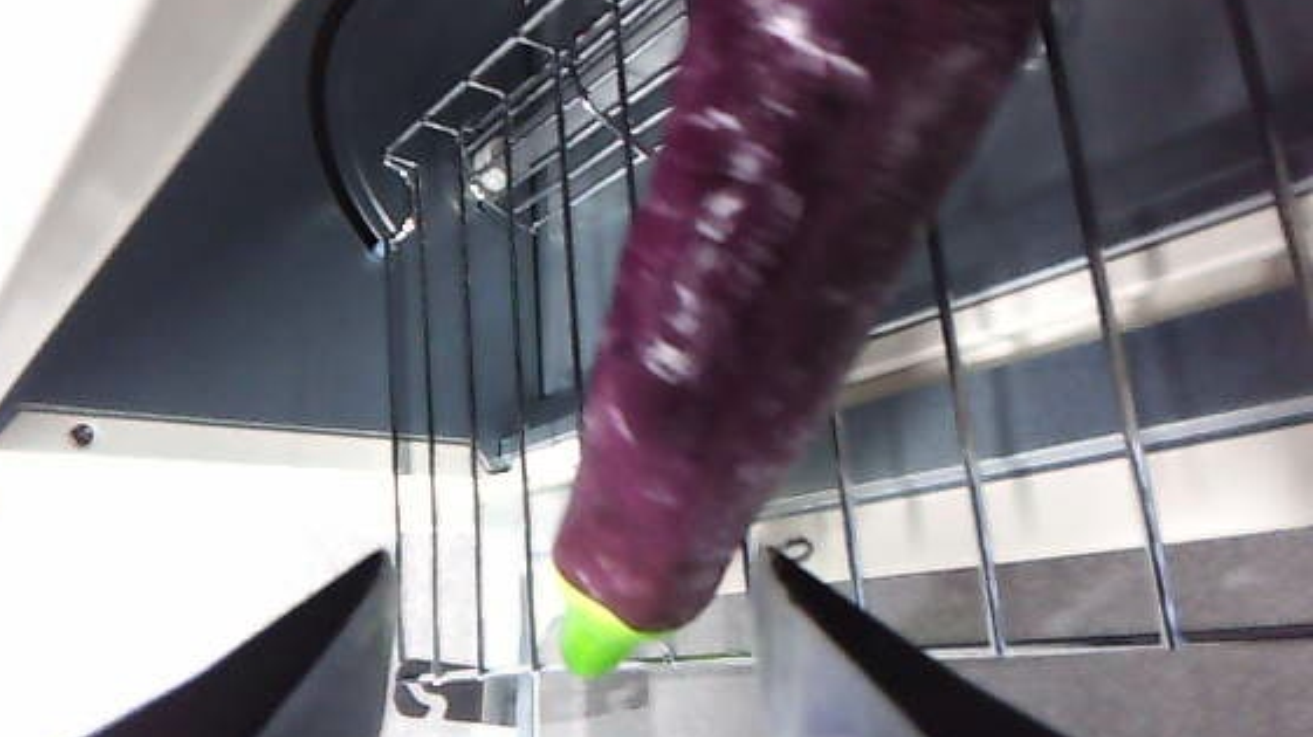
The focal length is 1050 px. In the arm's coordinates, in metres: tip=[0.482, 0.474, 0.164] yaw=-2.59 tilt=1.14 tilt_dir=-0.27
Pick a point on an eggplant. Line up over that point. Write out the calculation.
Eggplant: at (822, 211)
Where the gripper would land: (1138, 646)
Gap right in the image: about 0.029 m (as if seen from straight overhead; perspective puts the point's pixel left of the landing spot)
Gap up in the image: about 0.045 m
Image right, in the arm's axes = (cos(yaw), sin(yaw)) = (cos(-2.59), sin(-2.59)) = (-0.852, -0.524)
Image up, in the arm's axes = (-sin(yaw), cos(yaw)) = (0.524, -0.852)
Move = gap right * image right + gap up * image up = 0.029 * (-0.852, -0.524) + 0.045 * (0.524, -0.852) = (-0.001, -0.054) m
Target = tip + move = (0.482, 0.474) + (-0.001, -0.054) = (0.481, 0.420) m
Distance to move = sqrt((-0.001)^2 + (-0.054)^2) = 0.054 m
Lined up to begin with (within 0.02 m)? 0.054 >= 0.02, so no
